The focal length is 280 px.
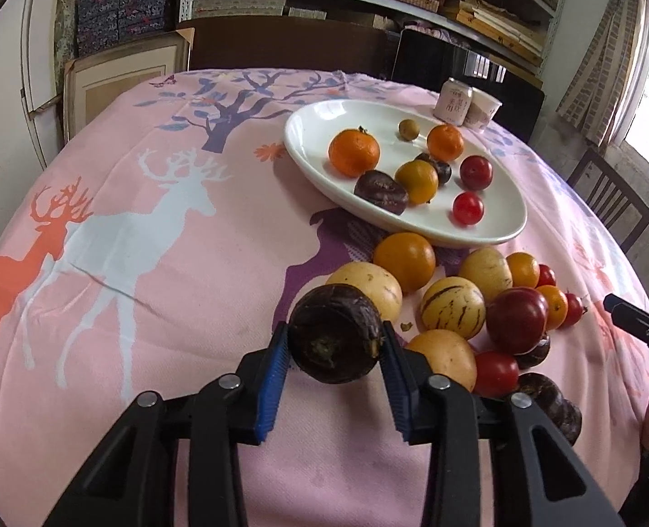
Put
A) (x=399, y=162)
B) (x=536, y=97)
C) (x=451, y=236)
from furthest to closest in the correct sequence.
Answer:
1. (x=536, y=97)
2. (x=399, y=162)
3. (x=451, y=236)

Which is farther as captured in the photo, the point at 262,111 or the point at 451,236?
the point at 262,111

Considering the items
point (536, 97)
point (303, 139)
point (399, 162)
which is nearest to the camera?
point (303, 139)

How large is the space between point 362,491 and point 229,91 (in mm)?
511

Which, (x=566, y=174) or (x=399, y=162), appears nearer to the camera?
(x=399, y=162)

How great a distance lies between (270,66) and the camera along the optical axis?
0.936m

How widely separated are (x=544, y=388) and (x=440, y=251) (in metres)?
0.132

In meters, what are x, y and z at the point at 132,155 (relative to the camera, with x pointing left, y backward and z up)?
(0.198, -0.221, 0.110)

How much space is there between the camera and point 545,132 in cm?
115.4

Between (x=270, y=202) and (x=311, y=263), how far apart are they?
6.6 centimetres

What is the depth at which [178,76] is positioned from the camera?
43.5 cm

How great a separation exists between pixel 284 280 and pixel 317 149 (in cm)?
15.4

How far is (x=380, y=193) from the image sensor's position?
0.192 m

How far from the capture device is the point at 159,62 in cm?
75.3

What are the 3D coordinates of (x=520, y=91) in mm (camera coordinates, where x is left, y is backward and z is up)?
(-1052, -1016, 934)

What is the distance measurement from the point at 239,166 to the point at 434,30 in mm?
1363

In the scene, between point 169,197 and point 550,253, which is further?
point 550,253

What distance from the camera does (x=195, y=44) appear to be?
784mm

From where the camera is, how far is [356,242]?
200 mm

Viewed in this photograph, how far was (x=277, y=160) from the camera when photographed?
9.96 inches

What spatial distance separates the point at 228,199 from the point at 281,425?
0.535ft

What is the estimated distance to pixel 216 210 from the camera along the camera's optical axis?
0.194m

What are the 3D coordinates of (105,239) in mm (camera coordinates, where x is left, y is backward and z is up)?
(157, -155, 17)
